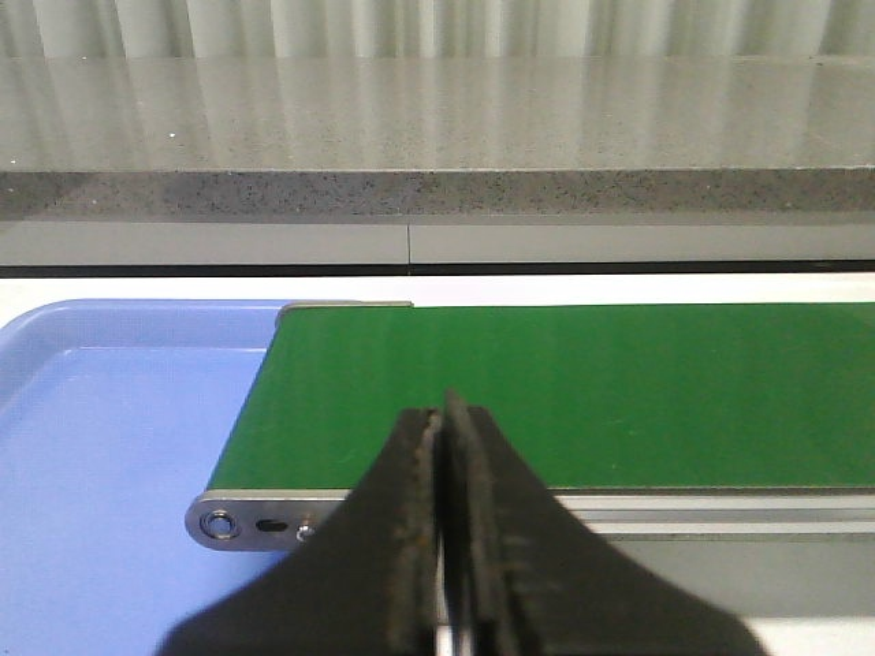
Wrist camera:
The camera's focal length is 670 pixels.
Q: If the green conveyor belt at pixel [609, 395] slid straight toward the gripper, which way would it move across this image, right or left?
(A) left
(B) right
A: (A)
Q: Would the blue tray at pixel [123, 392] be left of centre in a horizontally flipped copy of this image?
(A) no
(B) yes
A: (A)
